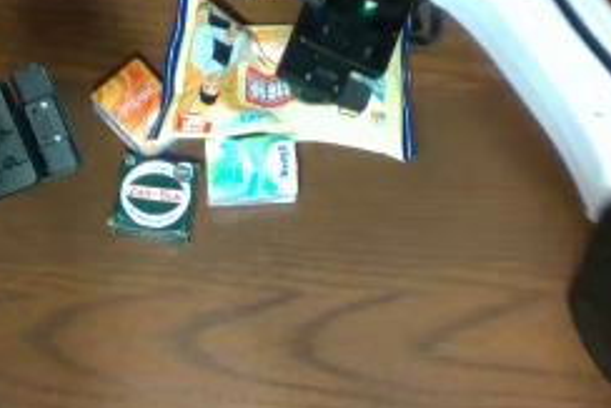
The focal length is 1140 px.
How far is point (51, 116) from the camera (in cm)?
66.2
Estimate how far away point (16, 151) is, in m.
0.647
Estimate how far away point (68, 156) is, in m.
0.664
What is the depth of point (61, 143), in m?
0.663
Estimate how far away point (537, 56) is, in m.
0.537
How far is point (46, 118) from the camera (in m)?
0.663
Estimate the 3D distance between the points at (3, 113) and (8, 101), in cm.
0.8
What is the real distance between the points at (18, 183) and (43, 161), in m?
0.024
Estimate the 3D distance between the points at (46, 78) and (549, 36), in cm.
29.0
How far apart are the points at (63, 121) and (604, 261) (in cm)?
31.5
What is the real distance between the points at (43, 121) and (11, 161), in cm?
3.2
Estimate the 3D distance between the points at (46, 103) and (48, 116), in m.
0.007
